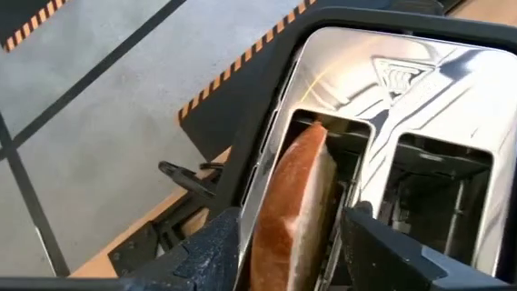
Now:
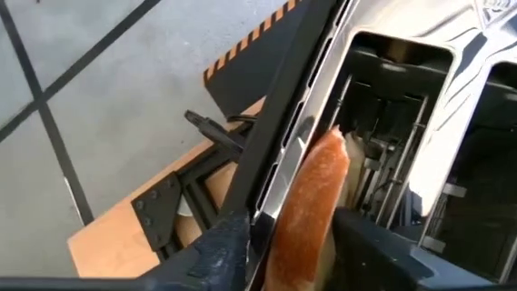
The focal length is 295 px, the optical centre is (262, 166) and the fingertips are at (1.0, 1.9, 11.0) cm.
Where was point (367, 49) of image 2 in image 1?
[306, 119]
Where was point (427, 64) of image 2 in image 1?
[354, 131]
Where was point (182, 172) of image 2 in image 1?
[158, 221]
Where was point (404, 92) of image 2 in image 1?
[345, 149]
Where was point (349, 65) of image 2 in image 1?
[294, 127]
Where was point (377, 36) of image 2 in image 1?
[311, 112]
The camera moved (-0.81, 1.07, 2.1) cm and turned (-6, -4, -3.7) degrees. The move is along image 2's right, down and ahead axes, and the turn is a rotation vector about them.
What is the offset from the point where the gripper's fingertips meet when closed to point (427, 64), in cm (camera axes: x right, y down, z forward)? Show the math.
Same point in image 1: (354, 131)
Lens distortion: small
With the camera's turn undone = (354, 131) rotated by (6, 4, 3.7) degrees = (382, 105)
Disparity in x = 382 - 427 = -45 px
Pixels from centre = 382 - 262 = 120 px
Depth = (focal length × move right - pixels from centre × move ahead) / disparity = (295 × (-0.81) - 120 × 2.1) / (-45) = (-238.95 - 252) / (-45) = -490.95 / (-45) = 10.9 cm
Right of the camera = (x - centre x) × depth / focal length = (427 - 262) × 10.9 / 295 = 6.1 cm
Down from the camera = (y - centre y) × depth / focal length = (64 - 166) × 10.9 / 295 = -3.8 cm
From the fingertips = (right, down, depth) - fingertips = (6.1, -3.8, 10.9) - (1.0, 1.9, 11.0) = (5.1, -5.7, -0.1) cm
Between the fingers? no
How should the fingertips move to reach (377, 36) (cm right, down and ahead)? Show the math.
Same point in image 1: (311, 112)
Lens distortion: small
With the camera's turn undone = (311, 112) rotated by (6, 4, 3.7) degrees = (339, 82)
Disparity in y = 82 - 36 = 46 px
Pixels from centre = 82 - 166 = -84 px
Depth = (focal length × move down - pixels from centre × move ahead) / disparity = (295 × 1.07 - (-84) × 2.1) / 46 = (315.65 - (-176.4)) / 46 = 492.05 / 46 = 10.7 cm
Right of the camera = (x - centre x) × depth / focal length = (377 - 262) × 10.7 / 295 = 4.2 cm
Down from the camera = (y - centre y) × depth / focal length = (36 - 166) × 10.7 / 295 = -4.7 cm
From the fingertips = (right, down, depth) - fingertips = (4.2, -4.7, 10.7) - (1.0, 1.9, 11.0) = (3.2, -6.6, -0.3) cm
Between the fingers? no
